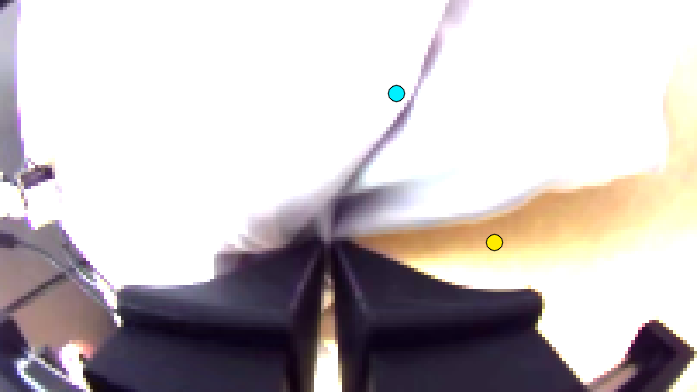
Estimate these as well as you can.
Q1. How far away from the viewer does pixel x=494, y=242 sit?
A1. 9.5 cm

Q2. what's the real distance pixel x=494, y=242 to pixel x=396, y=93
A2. 6.1 cm

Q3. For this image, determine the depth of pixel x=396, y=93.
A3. 7.9 cm

